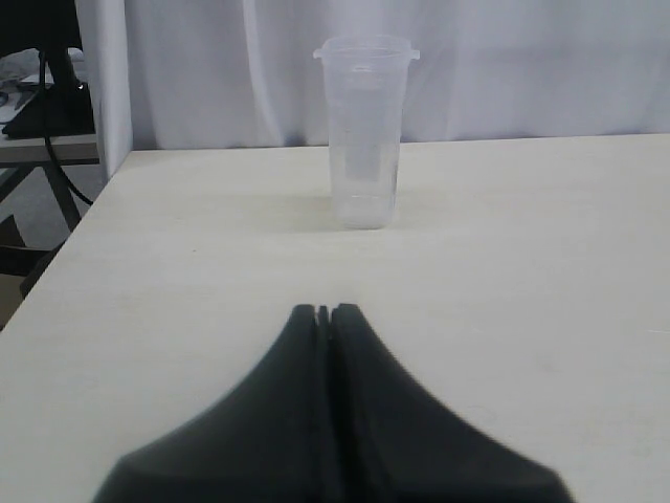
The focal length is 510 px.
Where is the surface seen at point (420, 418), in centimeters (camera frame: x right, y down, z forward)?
(1.2, 2.6, 7.0)

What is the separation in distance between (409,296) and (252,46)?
36.0 centimetres

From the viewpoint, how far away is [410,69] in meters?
0.638

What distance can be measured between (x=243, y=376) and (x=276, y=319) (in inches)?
2.35

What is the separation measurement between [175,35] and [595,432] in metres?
0.563

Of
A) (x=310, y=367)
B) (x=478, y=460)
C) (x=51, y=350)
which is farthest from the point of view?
(x=51, y=350)

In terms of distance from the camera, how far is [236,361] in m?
0.370

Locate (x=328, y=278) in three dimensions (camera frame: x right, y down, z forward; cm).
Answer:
(-0.4, 4.4, 44.7)

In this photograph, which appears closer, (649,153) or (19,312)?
(19,312)

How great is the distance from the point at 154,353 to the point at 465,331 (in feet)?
0.757

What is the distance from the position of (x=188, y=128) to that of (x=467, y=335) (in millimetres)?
453

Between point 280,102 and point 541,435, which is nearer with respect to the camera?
point 541,435

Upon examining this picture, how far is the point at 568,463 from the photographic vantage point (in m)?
0.298

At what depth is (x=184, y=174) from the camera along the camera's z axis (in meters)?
0.621

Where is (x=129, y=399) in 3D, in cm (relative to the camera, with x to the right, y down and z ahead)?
(-13.5, 11.3, 34.3)

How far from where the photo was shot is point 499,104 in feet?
2.192

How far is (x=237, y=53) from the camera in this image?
2.005ft

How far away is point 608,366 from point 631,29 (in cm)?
46.2

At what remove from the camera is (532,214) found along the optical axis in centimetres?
52.9

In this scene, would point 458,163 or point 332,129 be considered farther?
point 458,163

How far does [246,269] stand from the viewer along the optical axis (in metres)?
0.460

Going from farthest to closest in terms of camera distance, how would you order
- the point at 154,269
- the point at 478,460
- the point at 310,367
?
the point at 154,269
the point at 310,367
the point at 478,460

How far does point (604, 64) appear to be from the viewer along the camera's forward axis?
0.648 metres
